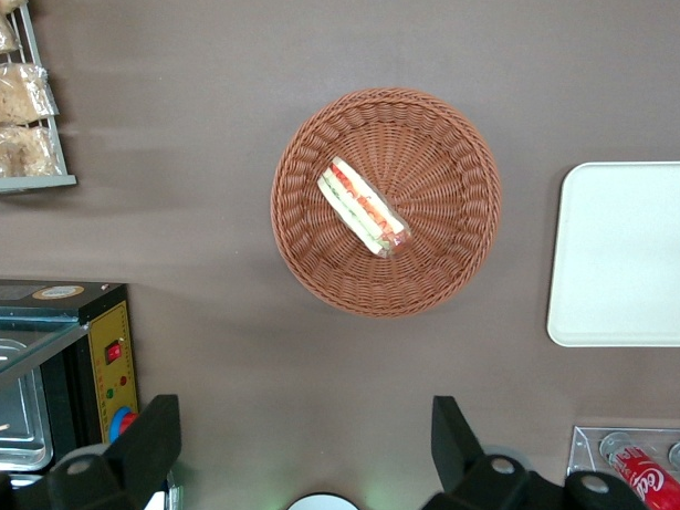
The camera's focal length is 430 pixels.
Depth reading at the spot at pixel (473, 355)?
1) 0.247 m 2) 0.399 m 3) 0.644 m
3
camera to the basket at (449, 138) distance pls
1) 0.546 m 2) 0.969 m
1
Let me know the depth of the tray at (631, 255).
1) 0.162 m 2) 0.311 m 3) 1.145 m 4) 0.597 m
4
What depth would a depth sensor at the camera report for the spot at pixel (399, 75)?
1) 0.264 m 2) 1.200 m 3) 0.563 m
3
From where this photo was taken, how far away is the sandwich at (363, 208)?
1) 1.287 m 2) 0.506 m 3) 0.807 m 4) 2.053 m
2
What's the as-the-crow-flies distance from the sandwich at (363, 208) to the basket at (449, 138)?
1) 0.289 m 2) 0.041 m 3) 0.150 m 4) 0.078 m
3
